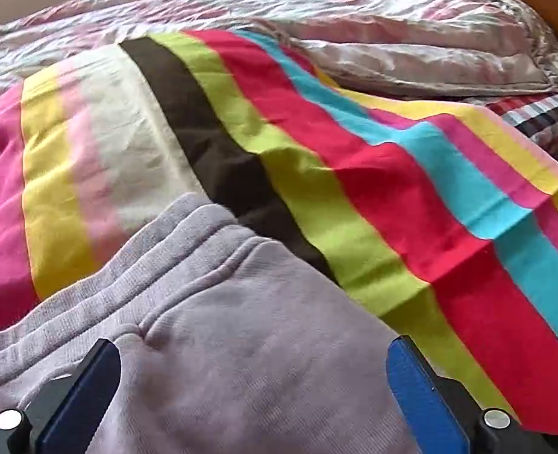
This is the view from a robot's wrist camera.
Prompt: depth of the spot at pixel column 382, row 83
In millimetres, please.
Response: 689 mm

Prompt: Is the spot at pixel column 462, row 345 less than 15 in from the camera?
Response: yes

